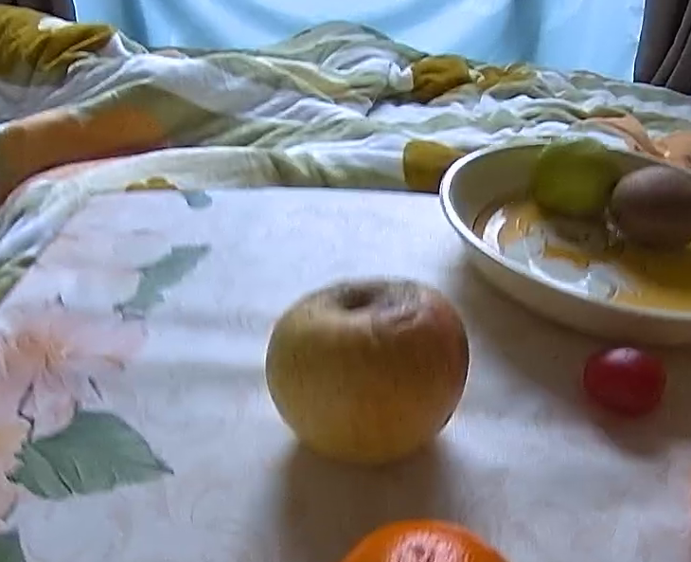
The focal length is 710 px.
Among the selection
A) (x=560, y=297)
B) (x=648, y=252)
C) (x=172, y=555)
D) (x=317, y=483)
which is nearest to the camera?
(x=172, y=555)

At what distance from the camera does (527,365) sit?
0.30 metres

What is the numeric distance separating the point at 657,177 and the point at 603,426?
0.17 m

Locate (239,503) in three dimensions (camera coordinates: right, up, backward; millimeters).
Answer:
(-38, -76, -237)

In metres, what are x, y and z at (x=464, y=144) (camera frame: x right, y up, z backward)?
(0.161, 0.195, -0.975)

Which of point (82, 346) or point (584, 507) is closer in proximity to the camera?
point (584, 507)

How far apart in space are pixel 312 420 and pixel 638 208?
0.23 metres

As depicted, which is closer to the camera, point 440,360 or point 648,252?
point 440,360

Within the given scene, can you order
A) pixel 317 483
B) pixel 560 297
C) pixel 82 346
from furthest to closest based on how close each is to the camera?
pixel 82 346 → pixel 560 297 → pixel 317 483

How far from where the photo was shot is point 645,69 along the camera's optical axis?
1433 mm

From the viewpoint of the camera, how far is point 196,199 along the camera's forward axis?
440 mm

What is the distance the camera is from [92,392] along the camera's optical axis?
0.29 meters

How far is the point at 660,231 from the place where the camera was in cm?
35.7

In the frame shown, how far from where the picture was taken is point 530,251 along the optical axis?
370mm

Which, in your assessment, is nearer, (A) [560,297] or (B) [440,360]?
(B) [440,360]

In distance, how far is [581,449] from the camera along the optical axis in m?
0.26

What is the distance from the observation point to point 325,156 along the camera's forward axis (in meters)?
0.84

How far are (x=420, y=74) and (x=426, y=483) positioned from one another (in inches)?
40.85

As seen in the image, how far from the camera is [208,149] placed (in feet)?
2.75

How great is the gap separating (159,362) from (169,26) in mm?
1448

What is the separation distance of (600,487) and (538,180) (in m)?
0.21

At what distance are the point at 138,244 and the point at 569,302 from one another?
0.780 feet

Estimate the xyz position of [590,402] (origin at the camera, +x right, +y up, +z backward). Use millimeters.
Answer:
(101, -48, -278)
